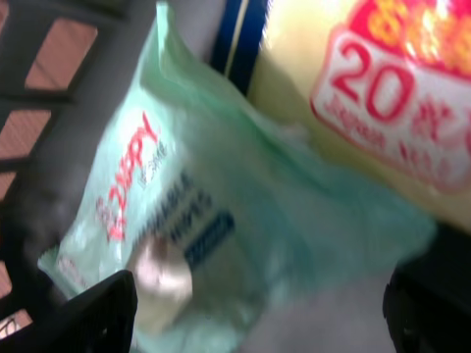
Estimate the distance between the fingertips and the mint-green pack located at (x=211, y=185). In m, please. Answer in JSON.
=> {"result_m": 0.04}
